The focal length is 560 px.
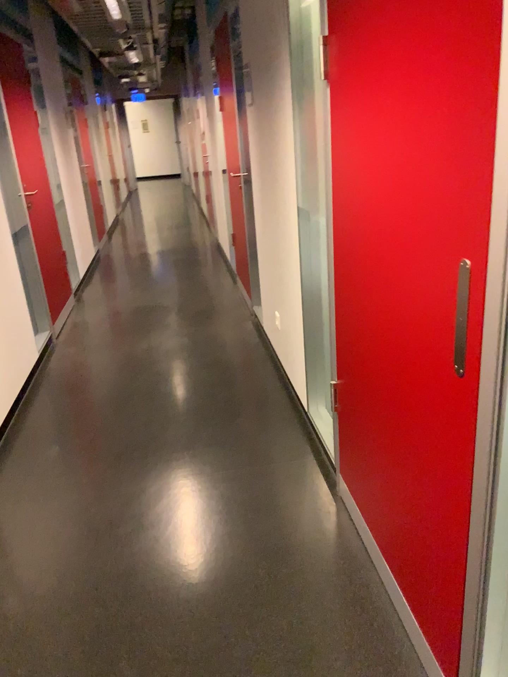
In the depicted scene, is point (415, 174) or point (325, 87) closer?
point (415, 174)

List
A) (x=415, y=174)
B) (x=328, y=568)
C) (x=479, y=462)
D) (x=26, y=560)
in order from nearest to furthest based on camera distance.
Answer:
(x=479, y=462), (x=415, y=174), (x=328, y=568), (x=26, y=560)

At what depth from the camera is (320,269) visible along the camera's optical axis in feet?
7.41

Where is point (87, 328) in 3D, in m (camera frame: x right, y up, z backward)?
(-1.32, 0.03, -4.47)

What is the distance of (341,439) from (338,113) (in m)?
1.12

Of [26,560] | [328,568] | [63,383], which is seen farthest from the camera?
[63,383]

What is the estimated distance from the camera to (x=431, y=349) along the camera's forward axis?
122 centimetres

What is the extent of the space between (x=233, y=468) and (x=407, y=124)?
1709mm

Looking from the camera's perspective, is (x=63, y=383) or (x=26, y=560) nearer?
(x=26, y=560)

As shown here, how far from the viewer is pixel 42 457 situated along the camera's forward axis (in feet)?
8.81

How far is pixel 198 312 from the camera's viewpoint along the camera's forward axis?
181 inches

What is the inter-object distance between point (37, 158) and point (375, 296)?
348cm

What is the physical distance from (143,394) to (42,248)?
5.44ft

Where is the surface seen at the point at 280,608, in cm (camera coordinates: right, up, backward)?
(9, -85, -173)

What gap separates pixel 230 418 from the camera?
2904 mm

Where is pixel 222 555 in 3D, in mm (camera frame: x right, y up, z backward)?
(-107, -784, -1961)

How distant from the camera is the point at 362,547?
6.31 ft

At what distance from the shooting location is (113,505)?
7.50 ft

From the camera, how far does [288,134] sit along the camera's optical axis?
246 cm

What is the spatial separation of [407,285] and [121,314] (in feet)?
12.2

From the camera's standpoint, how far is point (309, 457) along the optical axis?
8.22ft

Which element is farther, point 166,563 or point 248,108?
point 248,108

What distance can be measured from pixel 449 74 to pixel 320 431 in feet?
5.87
